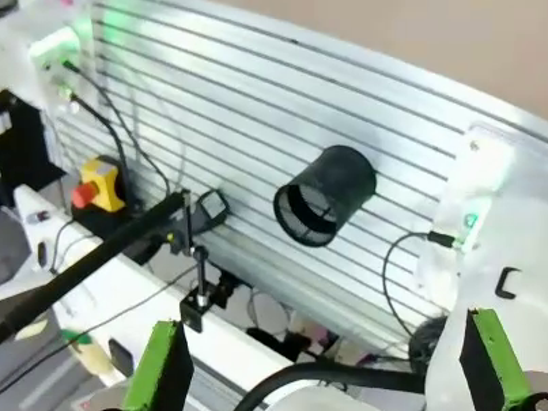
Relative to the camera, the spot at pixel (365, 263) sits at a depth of 65.7 centimetres.
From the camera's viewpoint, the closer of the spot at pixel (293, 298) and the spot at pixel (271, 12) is the spot at pixel (271, 12).
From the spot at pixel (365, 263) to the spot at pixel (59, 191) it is 227.1 centimetres.
